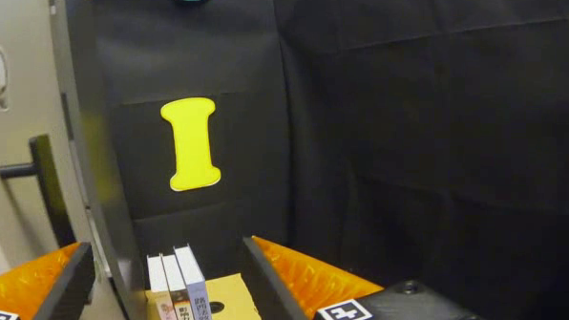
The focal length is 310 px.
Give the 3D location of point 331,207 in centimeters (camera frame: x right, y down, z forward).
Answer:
(15.4, 16.6, 93.3)

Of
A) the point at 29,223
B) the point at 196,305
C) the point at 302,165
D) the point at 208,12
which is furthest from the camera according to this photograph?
the point at 302,165

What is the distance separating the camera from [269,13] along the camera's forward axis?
0.904 m

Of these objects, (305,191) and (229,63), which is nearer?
(229,63)

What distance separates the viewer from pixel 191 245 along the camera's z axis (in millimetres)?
922

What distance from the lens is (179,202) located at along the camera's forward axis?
0.867 m

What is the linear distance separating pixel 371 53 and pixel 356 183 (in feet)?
1.237

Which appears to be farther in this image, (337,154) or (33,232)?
(337,154)

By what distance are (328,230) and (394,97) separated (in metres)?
0.503

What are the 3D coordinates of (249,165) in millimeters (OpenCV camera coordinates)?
(-110, 20, 968)

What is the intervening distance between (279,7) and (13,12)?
34.63 inches

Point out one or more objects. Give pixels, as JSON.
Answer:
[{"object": "door handle", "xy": [49, 183]}]

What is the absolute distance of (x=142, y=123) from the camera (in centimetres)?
76.0

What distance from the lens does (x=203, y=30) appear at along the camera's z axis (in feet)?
2.622

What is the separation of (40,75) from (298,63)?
781mm

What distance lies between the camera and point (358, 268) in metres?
0.870

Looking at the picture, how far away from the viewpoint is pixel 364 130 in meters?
0.770

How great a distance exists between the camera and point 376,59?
26.40 inches
